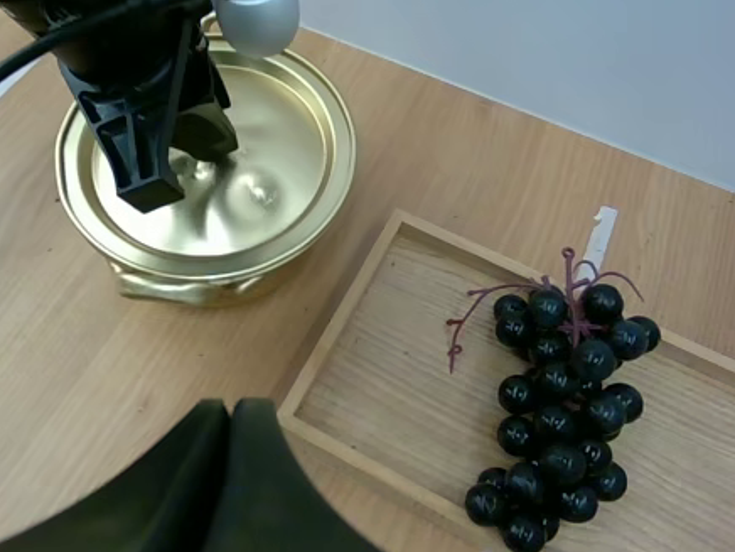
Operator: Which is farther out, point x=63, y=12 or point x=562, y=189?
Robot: point x=562, y=189
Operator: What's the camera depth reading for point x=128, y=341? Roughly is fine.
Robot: 39 cm
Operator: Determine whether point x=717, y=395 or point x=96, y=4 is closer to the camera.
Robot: point x=96, y=4
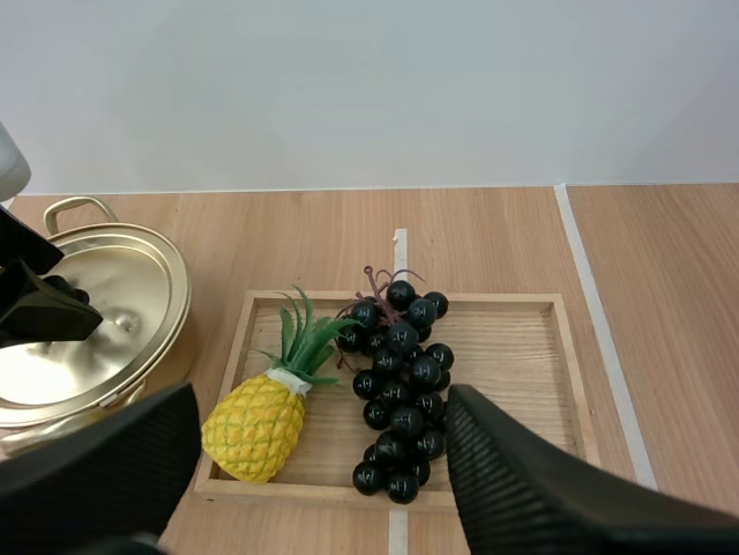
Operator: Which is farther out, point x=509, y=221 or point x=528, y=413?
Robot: point x=509, y=221
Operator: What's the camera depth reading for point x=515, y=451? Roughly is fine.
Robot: 8 cm
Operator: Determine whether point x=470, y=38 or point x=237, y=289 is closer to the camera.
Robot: point x=470, y=38
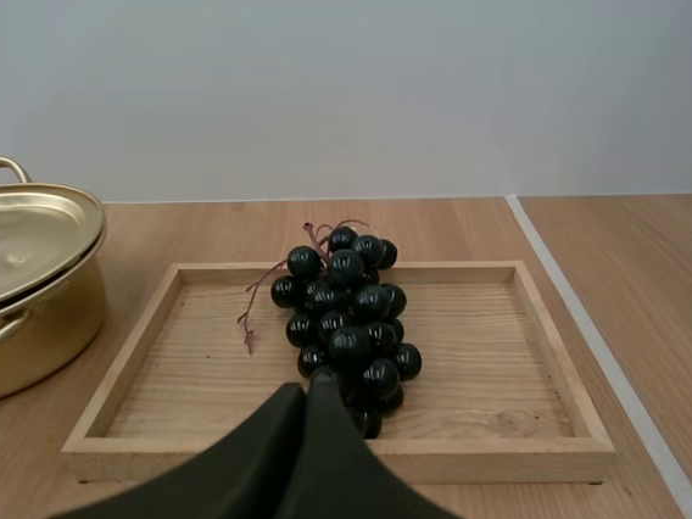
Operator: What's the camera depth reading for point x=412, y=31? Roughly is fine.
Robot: 40 cm
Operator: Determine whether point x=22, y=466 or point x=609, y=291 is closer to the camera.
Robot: point x=22, y=466
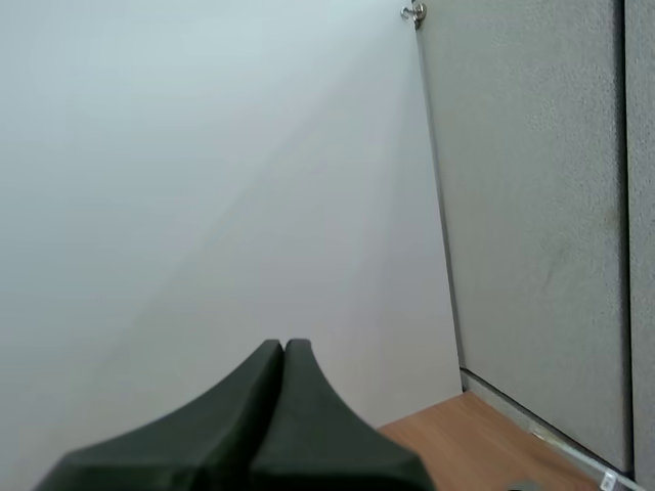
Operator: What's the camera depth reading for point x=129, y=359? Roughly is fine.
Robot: 51 cm
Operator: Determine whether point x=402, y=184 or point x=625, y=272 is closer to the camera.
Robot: point x=625, y=272
